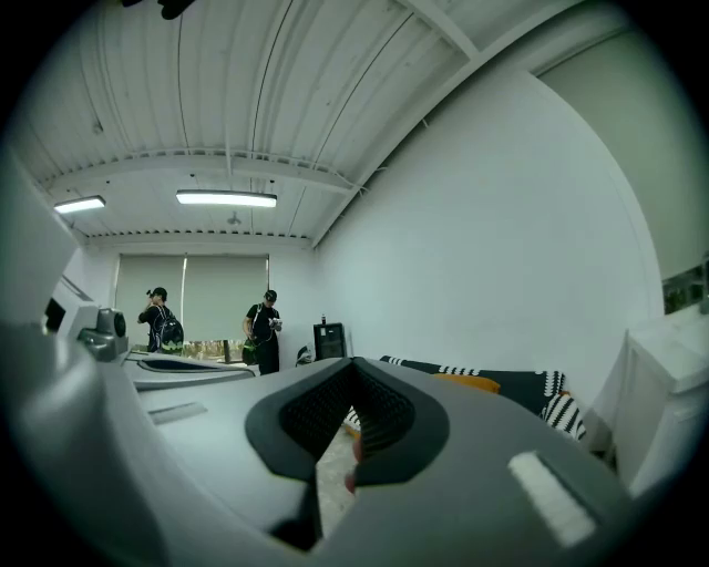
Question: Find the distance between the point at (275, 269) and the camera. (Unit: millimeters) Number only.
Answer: 3089

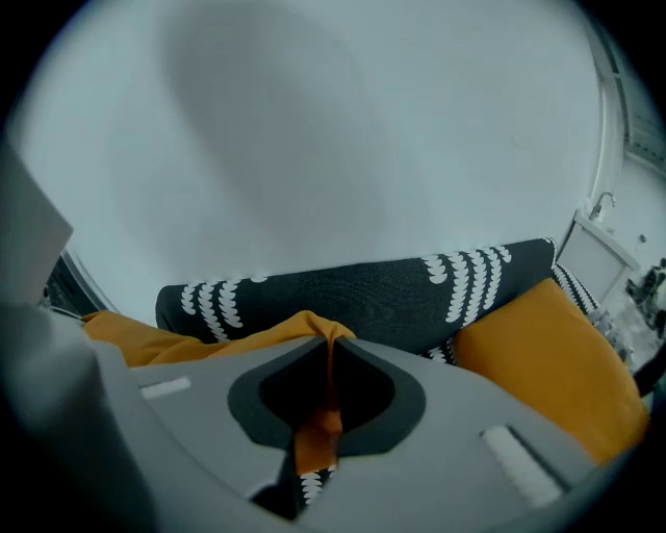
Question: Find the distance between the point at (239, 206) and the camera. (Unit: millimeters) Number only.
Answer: 241

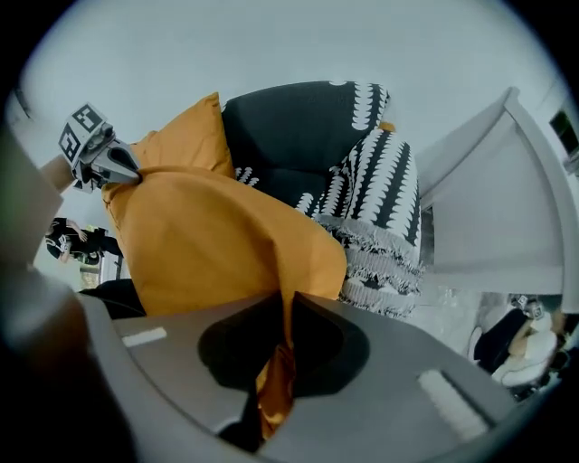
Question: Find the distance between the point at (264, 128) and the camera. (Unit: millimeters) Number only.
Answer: 417

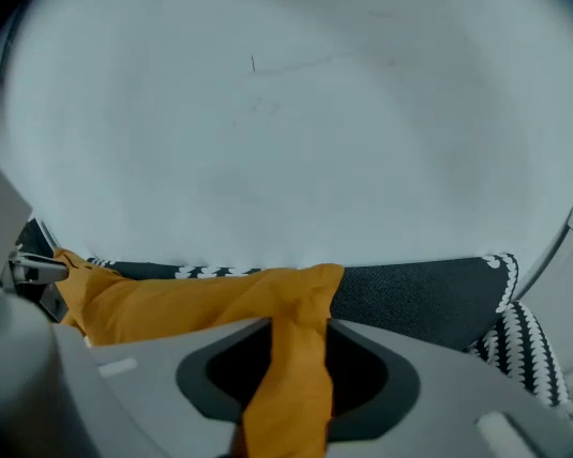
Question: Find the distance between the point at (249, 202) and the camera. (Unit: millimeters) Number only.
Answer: 234

